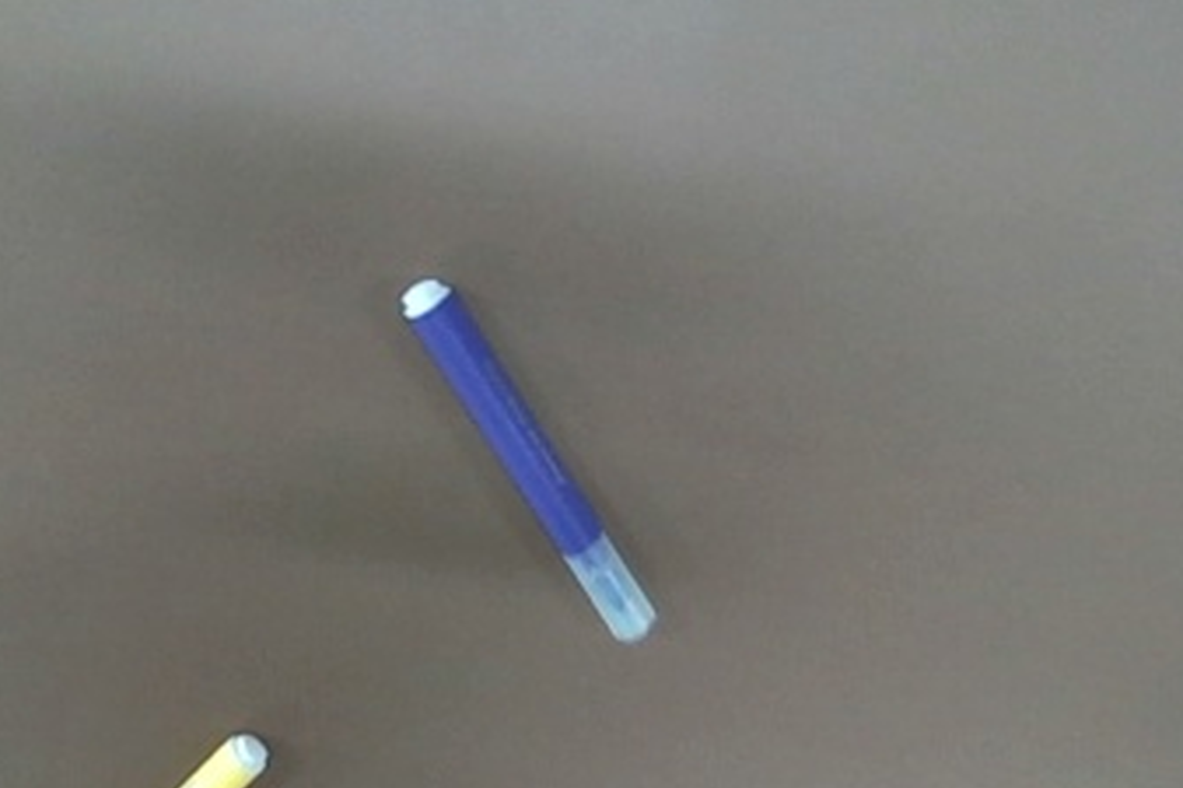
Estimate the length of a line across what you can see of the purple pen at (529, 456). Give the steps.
True span ≈ 13.5 cm
Endpoints: (419, 286), (644, 633)
Span in pixels = √((644 - 419)² + (633 - 286)²) = 414 px
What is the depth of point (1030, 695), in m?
0.46
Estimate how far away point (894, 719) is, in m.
0.46
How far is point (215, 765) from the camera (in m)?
0.47
